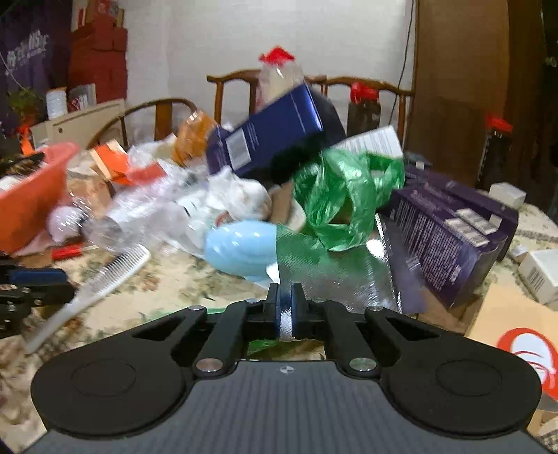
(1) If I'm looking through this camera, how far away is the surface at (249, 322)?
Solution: 8.8 centimetres
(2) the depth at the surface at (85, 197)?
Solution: 28.0 centimetres
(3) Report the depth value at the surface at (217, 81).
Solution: 96.4 centimetres
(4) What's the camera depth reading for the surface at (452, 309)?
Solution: 19.0 centimetres
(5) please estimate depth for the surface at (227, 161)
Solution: 29.9 centimetres
